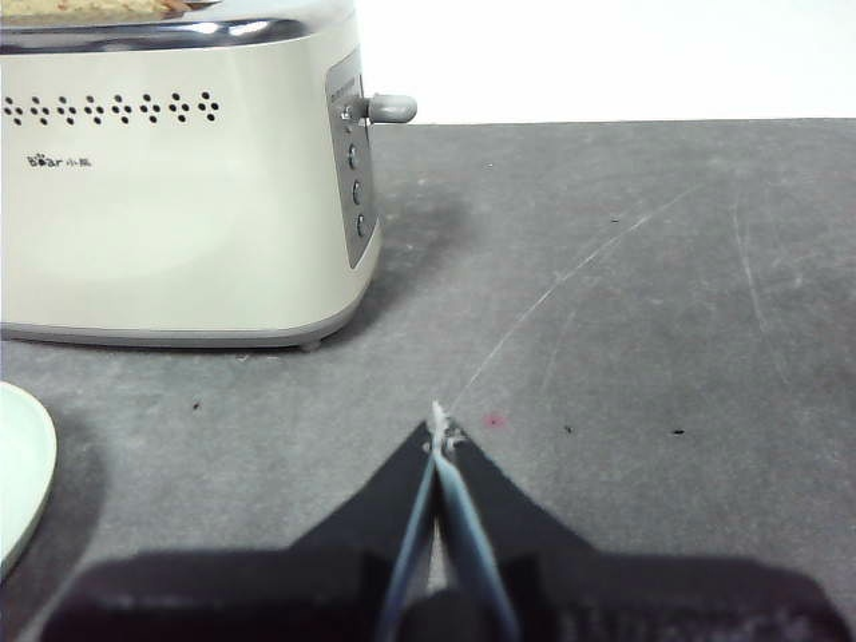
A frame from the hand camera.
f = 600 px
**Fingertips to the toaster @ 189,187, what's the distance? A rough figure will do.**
I estimate 22cm.

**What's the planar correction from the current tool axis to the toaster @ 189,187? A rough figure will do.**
Shift 12cm left and 3cm up.

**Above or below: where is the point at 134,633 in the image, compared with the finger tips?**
The point at 134,633 appears below the finger tips in the image.

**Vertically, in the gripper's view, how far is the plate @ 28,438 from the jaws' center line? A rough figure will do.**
A correction of 8cm down.

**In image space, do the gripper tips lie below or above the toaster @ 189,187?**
In the photo, the gripper tips are below the toaster @ 189,187.

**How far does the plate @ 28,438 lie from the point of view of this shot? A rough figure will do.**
That's 28cm.

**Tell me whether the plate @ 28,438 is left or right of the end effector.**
It's left for the plate @ 28,438.

